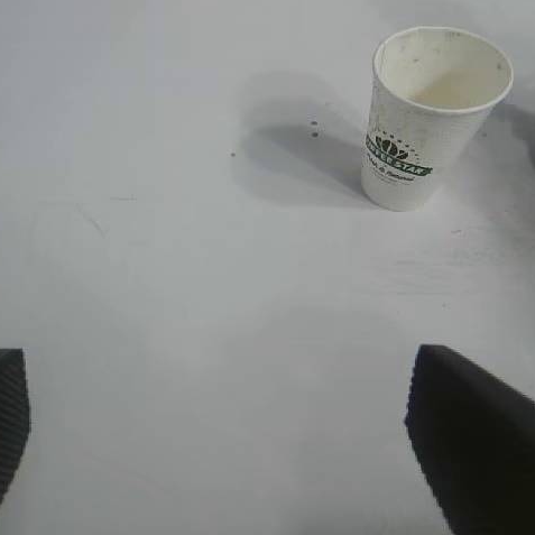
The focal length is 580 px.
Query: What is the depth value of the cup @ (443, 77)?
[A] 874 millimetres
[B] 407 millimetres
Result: B
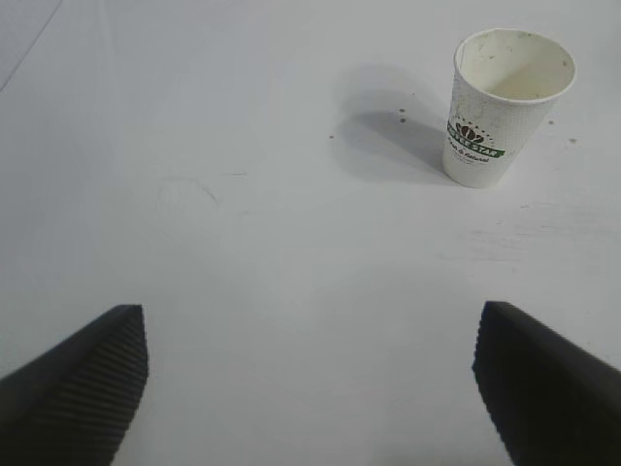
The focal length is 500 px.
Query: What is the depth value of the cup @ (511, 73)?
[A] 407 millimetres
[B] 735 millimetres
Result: A
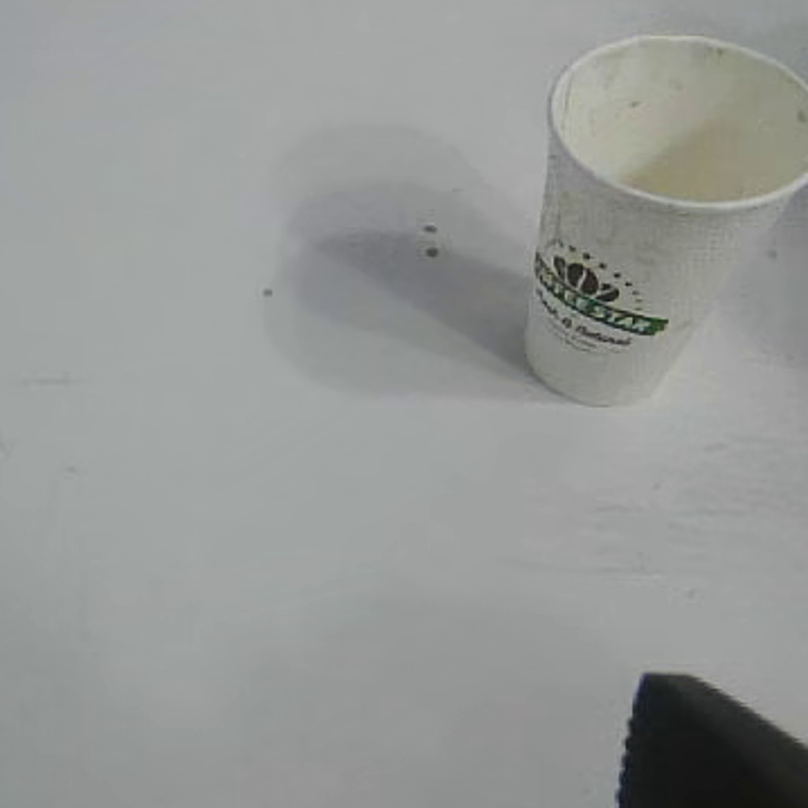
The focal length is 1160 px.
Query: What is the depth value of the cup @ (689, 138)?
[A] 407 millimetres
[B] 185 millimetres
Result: A
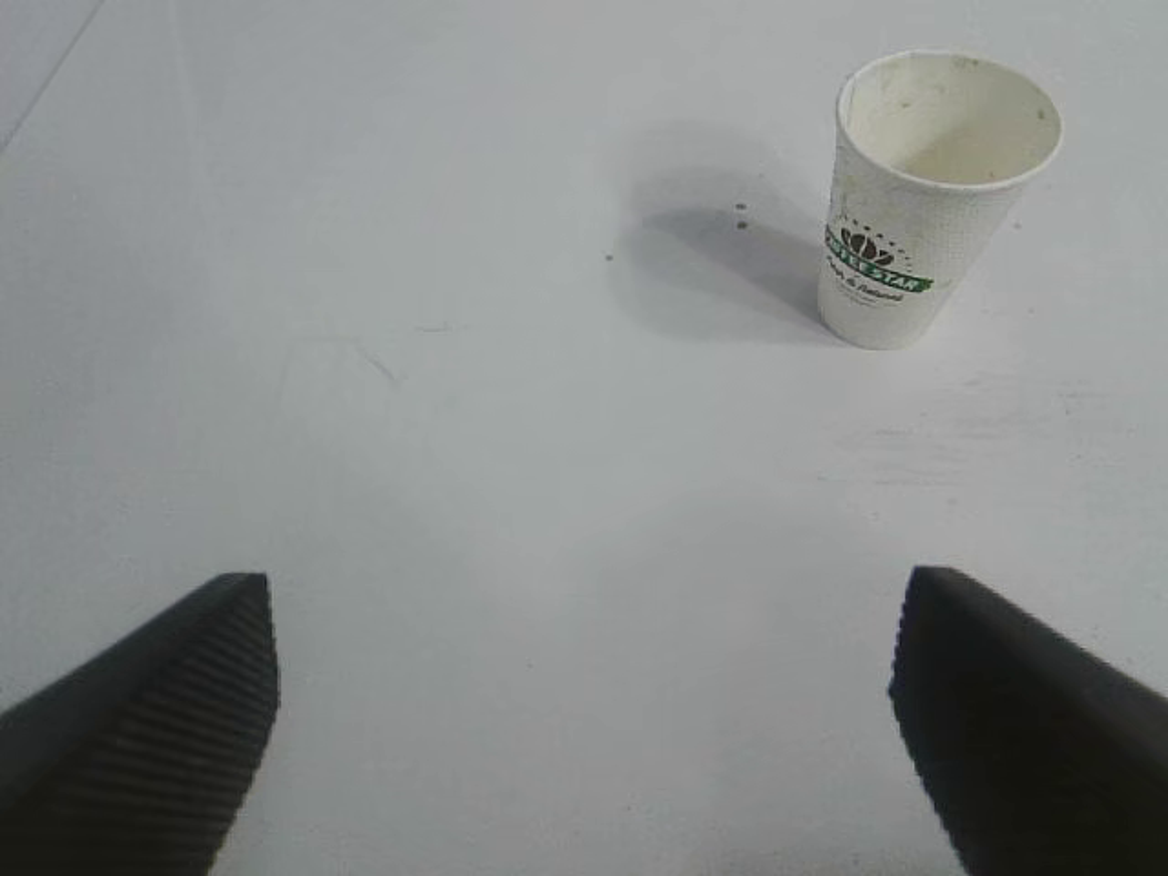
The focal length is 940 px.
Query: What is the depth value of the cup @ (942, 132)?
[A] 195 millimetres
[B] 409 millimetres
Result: B
